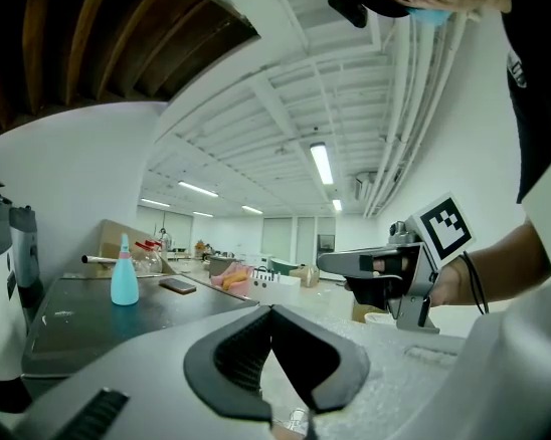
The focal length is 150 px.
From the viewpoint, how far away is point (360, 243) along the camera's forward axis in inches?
203.05

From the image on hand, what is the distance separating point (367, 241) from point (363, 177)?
10.371 ft

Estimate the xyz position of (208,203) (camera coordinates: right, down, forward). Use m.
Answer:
(-2.623, -0.673, 5.592)

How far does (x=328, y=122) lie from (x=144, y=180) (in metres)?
5.436

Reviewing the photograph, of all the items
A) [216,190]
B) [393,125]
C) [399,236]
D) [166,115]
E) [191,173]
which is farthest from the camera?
[216,190]

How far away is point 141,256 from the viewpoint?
75.5 cm

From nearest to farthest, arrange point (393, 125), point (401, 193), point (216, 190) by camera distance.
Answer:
point (393, 125), point (401, 193), point (216, 190)

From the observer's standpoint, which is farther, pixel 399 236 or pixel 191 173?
pixel 191 173

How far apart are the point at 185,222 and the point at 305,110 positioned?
6533 millimetres

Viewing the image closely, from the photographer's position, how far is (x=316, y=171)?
293.4cm

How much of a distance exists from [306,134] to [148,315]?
2553 millimetres

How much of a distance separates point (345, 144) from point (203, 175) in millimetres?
3458

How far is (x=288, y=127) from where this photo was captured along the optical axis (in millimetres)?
1738

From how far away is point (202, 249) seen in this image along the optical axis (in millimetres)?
6140

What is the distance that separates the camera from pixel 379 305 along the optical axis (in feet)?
0.517

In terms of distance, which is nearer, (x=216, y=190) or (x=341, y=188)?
(x=341, y=188)

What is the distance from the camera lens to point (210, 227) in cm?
638.4

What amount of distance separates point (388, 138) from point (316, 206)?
393.9 cm

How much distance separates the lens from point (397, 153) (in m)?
1.636

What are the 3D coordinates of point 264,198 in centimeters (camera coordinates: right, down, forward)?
(-37.6, -77.8, 533.3)

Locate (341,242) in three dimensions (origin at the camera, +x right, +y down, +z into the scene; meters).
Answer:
(2.488, 0.837, 5.376)

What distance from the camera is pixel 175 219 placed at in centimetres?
586.5

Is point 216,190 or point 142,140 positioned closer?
point 142,140
